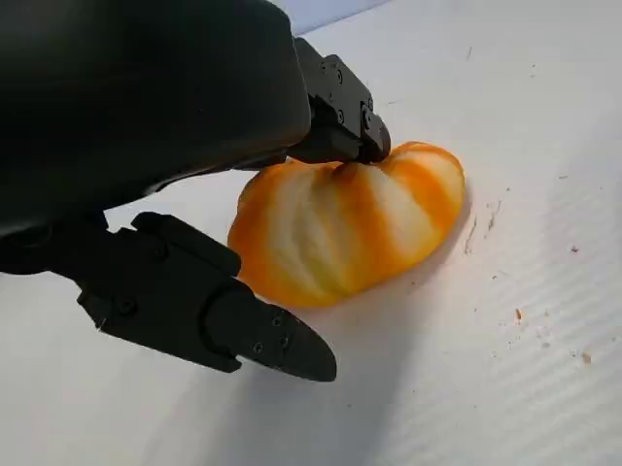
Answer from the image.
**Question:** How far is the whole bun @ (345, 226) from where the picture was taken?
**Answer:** about 14.9 centimeters

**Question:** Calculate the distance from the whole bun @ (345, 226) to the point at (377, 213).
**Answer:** about 1.3 centimeters

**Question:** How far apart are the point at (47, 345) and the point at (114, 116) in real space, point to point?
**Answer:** about 28.5 centimeters

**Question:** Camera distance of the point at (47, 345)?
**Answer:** about 26.9 centimeters

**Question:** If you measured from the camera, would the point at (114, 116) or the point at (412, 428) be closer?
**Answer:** the point at (114, 116)

